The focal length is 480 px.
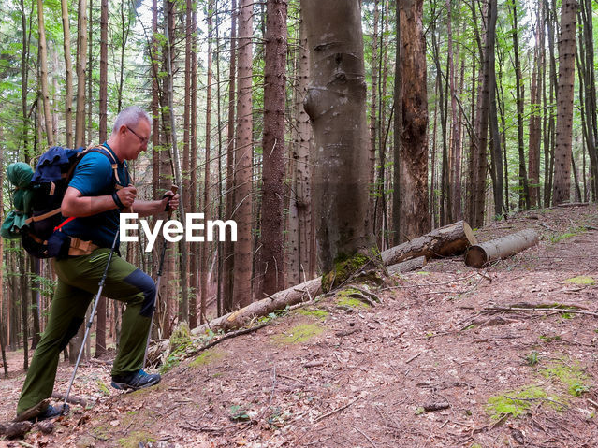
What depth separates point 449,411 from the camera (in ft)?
9.67

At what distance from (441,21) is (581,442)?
58.5 ft

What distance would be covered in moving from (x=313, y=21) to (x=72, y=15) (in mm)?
14921

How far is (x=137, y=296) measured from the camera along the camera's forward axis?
3734mm

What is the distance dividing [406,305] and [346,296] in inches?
25.0

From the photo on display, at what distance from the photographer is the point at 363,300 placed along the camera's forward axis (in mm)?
5097

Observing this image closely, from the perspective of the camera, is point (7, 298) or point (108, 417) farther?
point (7, 298)

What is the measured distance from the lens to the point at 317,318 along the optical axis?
4.74m

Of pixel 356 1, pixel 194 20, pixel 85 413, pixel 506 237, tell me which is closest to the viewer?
pixel 85 413

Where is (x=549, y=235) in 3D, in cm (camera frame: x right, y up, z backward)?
(450, -21, -908)

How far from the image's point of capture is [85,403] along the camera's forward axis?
12.8 feet

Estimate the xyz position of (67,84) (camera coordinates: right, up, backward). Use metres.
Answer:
(-5.20, 3.11, -10.51)

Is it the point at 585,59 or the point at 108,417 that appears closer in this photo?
the point at 108,417

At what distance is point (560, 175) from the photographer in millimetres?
11484

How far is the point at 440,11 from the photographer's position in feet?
53.6

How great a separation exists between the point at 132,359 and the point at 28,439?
3.02 ft

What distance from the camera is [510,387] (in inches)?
122

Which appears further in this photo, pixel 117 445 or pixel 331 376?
pixel 331 376

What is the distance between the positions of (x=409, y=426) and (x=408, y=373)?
2.44 feet

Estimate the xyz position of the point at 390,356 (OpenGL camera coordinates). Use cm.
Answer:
(72, -107, -395)

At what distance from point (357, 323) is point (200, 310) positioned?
1002 cm

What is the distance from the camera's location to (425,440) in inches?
106

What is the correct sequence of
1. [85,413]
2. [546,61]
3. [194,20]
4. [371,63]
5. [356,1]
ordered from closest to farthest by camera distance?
[85,413] < [356,1] < [194,20] < [371,63] < [546,61]
